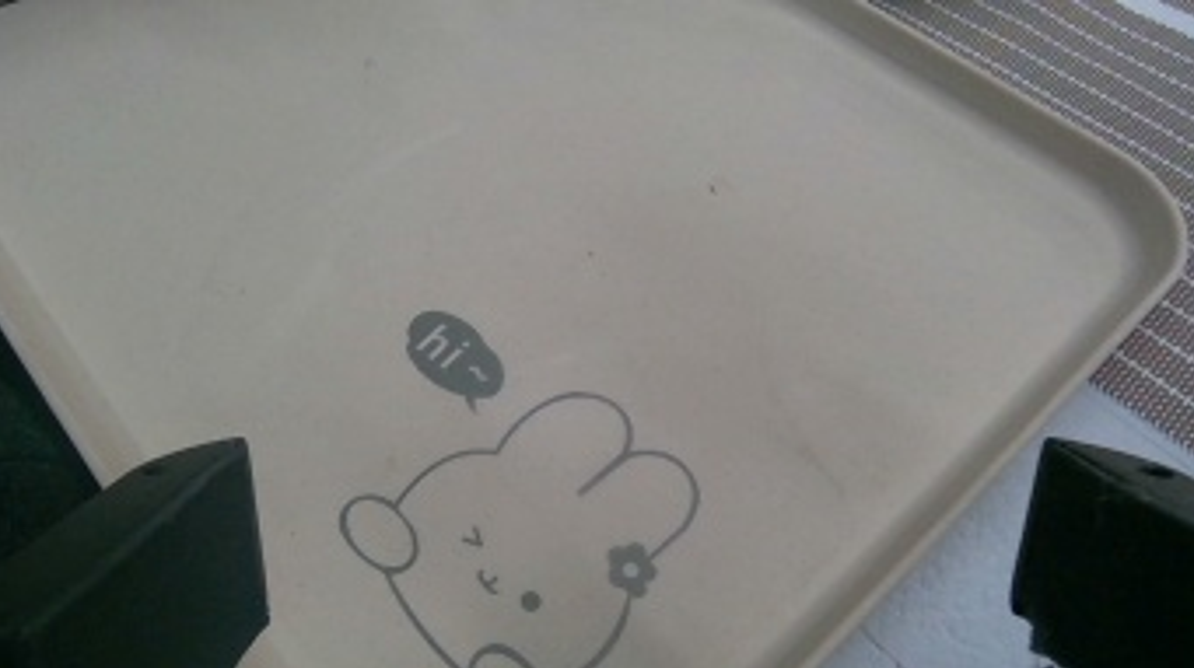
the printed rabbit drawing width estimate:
2.8 inches
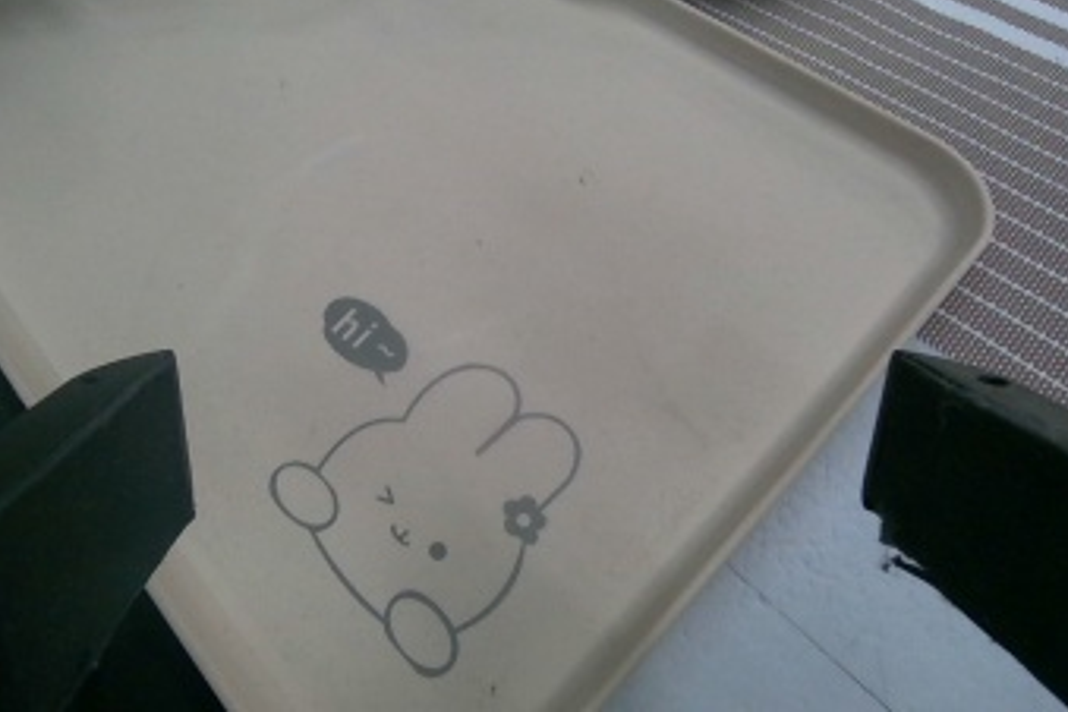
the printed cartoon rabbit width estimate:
2.8 inches
